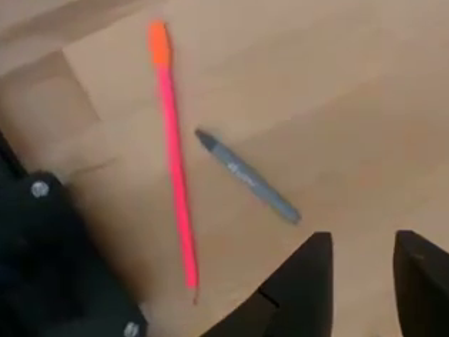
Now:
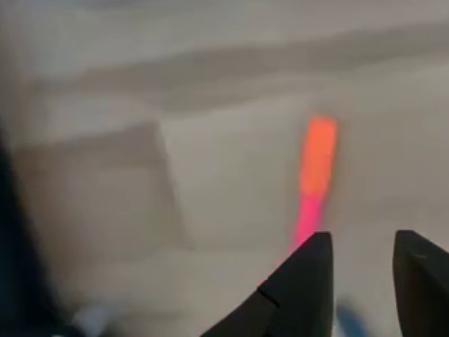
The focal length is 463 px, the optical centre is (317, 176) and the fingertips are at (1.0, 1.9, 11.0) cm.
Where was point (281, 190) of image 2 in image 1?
[144, 71]
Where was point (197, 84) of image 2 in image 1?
[78, 20]
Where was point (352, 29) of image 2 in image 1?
out of view
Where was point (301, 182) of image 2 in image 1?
[154, 62]
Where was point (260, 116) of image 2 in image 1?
[120, 30]
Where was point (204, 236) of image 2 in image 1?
[107, 111]
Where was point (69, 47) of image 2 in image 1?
out of view
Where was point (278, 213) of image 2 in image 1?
[146, 85]
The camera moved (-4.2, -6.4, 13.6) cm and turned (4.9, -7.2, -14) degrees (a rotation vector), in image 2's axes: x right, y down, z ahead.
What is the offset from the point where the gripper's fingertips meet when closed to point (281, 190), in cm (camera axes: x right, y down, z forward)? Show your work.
Match in image 1: (144, 71)
Lens distortion: small
Without the rotation = (144, 71) rotated by (-4.9, 7.2, 14) degrees = (233, 85)
Disparity in y = 85 - 190 = -105 px
Pixels from centre = 85 - 176 = -91 px
Depth = (focal length * move down - pixels from centre * move ahead) / disparity = (463 * (-6.4) - (-91) * 13.6) / (-105) = (-2963.2 - (-1237.6)) / (-105) = -1725.6 / (-105) = 16.4 cm
Right of the camera = (x - centre x) * depth / focal length = (281 - 317) * 16.4 / 463 = -1.3 cm
Down from the camera = (y - centre y) * depth / focal length = (190 - 176) * 16.4 / 463 = 0.5 cm
From the fingertips = (right, down, depth) - fingertips = (-1.3, 0.5, 16.4) - (1.0, 1.9, 11.0) = (-2.3, -1.4, 5.4) cm
Between the fingers? no
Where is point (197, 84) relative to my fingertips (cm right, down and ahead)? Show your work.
Match in image 1: (78, 20)
Lens distortion: small
Without the rotation = (78, 20) rotated by (-4.9, 7.2, 14) degrees = (188, 27)
Disparity in y = 27 - 84 = -57 px
Pixels from centre = 27 - 176 = -149 px
Depth = (focal length * move down - pixels from centre * move ahead) / disparity = (463 * (-6.4) - (-149) * 13.6) / (-57) = (-2963.2 - (-2026.4)) / (-57) = -936.8 / (-57) = 16.4 cm
Right of the camera = (x - centre x) * depth / focal length = (197 - 317) * 16.4 / 463 = -4.3 cm
Down from the camera = (y - centre y) * depth / focal length = (84 - 176) * 16.4 / 463 = -3.3 cm
From the fingertips = (right, down, depth) - fingertips = (-4.3, -3.3, 16.4) - (1.0, 1.9, 11.0) = (-5.3, -5.2, 5.4) cm
Between the fingers? no
